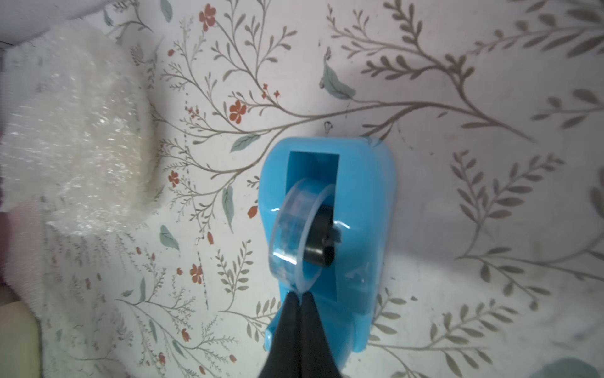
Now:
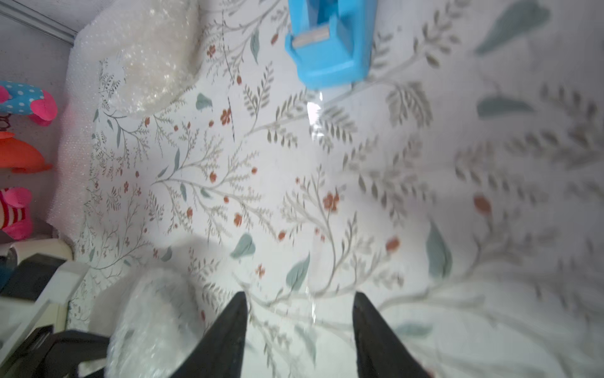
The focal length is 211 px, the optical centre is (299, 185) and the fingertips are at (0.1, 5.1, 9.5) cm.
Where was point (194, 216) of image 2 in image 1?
[168, 366]
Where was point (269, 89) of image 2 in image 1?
[247, 273]
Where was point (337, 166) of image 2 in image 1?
out of view
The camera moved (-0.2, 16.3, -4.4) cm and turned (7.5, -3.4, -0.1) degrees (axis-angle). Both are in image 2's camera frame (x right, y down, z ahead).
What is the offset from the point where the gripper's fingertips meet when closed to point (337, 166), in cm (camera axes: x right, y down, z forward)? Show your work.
In image 1: out of view, so can't triangulate
Estimated depth ≈ 15.6 cm
Right of the camera = (x − centre x) × depth ÷ focal length = (337 − 299) × 15.6 ÷ 211 = 2.8 cm
Down from the camera = (y − centre y) × depth ÷ focal length = (166 − 185) × 15.6 ÷ 211 = -1.4 cm
Offset = (right, down, depth) − fingertips = (2.8, -1.4, 15.6) − (0.1, 5.1, 9.5) = (2.7, -6.5, 6.1) cm
Between the fingers? no
